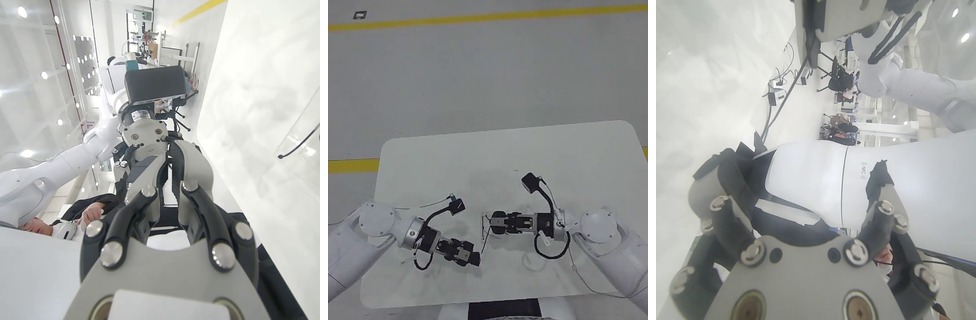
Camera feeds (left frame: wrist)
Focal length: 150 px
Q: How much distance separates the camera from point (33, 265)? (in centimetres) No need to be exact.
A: about 28 cm
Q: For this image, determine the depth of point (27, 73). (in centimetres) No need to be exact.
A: about 437 cm
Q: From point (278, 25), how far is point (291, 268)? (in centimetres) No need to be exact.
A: about 37 cm
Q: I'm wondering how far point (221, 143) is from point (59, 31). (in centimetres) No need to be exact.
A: about 738 cm
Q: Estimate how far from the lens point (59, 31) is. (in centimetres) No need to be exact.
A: about 502 cm
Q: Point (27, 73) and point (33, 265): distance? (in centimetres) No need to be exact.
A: about 612 cm
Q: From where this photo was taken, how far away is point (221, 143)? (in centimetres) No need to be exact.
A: about 39 cm
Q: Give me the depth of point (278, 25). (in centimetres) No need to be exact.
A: about 21 cm
